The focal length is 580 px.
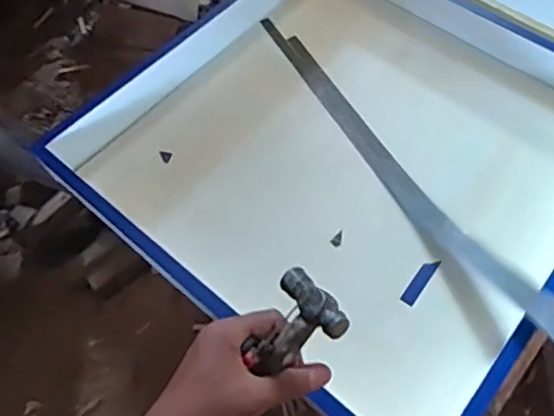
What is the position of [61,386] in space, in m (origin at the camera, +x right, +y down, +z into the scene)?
(-0.560, 0.467, 1.774)

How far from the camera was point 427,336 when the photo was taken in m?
0.831

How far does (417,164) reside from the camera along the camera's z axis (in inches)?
40.03

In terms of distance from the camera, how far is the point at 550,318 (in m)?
0.689

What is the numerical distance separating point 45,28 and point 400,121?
1917 mm

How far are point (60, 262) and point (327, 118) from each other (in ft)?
3.932

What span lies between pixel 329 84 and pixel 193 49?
259mm

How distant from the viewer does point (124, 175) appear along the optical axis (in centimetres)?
104.0

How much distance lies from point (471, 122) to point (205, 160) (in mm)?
493

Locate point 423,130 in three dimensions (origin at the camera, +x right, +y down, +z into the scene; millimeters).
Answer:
(271, -143, 1043)

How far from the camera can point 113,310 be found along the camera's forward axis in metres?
1.811

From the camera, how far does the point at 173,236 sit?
3.076 ft

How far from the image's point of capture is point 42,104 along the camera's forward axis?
2.389m

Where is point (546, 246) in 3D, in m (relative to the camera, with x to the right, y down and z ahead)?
(0.464, 0.069, 0.956)

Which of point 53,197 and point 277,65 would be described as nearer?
point 277,65

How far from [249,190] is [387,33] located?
0.461 m

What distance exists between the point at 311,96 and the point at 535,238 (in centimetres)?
48.0

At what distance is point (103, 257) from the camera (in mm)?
1809

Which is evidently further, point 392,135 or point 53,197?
point 53,197

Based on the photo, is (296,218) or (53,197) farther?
(53,197)

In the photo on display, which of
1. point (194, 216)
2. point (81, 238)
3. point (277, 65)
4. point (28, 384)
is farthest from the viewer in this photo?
point (81, 238)

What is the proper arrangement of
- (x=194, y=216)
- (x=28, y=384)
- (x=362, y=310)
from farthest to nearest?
1. (x=28, y=384)
2. (x=194, y=216)
3. (x=362, y=310)

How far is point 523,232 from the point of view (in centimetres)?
96.6
